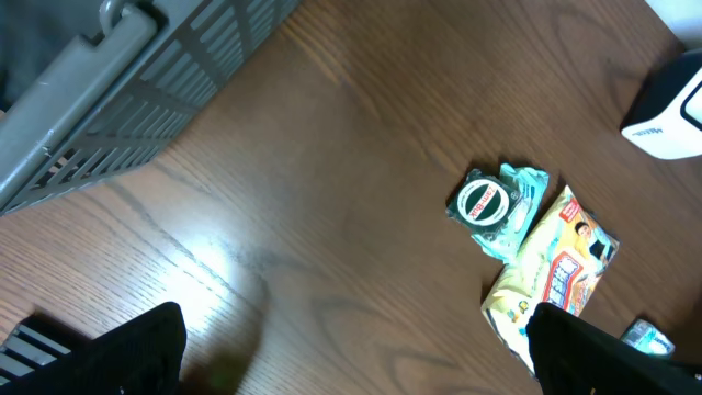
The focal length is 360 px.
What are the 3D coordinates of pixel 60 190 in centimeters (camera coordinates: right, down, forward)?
(-17.8, -0.5, 21.4)

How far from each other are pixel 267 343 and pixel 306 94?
0.293 metres

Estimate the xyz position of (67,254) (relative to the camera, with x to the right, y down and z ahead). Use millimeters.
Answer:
(-303, 59, 373)

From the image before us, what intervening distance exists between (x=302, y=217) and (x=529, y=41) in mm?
353

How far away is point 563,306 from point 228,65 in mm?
456

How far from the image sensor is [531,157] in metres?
0.453

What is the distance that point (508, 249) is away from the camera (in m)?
0.427

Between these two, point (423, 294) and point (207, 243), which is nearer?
point (207, 243)

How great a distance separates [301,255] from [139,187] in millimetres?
189

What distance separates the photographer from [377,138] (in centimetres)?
41.7

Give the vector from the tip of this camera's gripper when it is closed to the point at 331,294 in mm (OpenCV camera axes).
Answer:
(-24, 82, 331)

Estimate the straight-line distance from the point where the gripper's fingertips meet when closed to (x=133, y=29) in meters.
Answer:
0.121

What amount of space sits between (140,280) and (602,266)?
55.3 cm

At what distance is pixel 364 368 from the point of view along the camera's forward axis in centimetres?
44.3

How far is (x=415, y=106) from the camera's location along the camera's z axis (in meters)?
0.421

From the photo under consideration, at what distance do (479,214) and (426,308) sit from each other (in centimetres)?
13.9

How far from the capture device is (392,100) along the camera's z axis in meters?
0.416

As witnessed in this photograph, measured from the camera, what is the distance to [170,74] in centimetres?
20.7

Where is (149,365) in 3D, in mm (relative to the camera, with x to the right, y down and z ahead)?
(-48, 39, 83)

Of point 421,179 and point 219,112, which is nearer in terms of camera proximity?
point 219,112

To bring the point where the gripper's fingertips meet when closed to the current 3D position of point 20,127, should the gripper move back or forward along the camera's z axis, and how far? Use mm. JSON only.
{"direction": "forward", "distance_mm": 26}

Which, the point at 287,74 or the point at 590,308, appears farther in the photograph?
the point at 590,308

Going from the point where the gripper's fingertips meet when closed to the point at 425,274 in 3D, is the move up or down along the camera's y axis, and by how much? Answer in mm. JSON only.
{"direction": "down", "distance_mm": 62}

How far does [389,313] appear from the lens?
44.1 cm

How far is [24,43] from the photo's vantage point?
33.7cm
